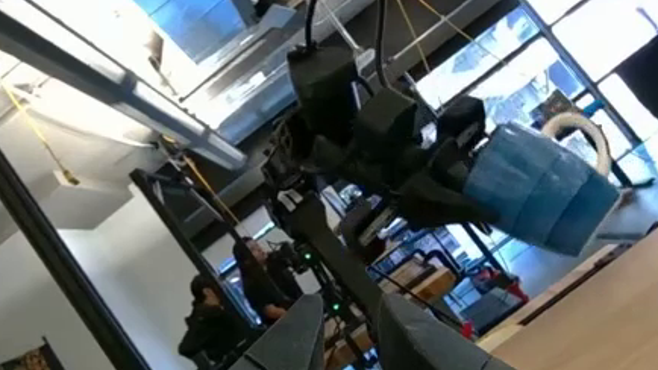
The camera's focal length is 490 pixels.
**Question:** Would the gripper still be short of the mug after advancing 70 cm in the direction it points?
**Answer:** Nope.

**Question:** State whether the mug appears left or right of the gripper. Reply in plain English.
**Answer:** Right for the mug.

